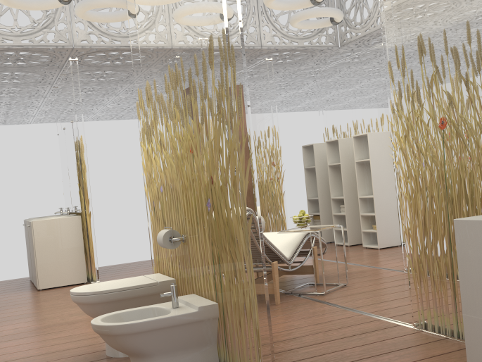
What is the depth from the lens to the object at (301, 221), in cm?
542.2
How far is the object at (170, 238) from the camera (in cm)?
372.6
